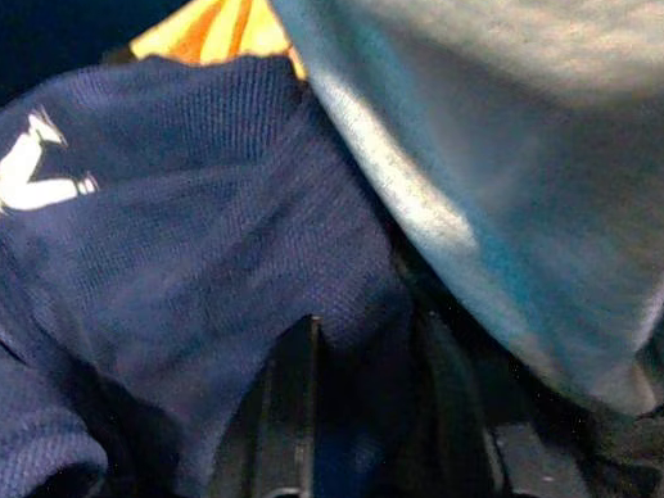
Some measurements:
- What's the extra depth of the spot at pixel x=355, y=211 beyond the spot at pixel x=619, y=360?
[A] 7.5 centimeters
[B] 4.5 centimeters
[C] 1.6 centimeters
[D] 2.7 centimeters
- D
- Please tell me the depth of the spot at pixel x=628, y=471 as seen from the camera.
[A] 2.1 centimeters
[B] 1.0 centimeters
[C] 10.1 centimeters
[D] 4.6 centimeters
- C
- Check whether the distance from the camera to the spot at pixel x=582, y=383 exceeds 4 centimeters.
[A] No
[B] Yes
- B
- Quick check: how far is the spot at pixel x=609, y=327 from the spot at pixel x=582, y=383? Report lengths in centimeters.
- 1.6 centimeters
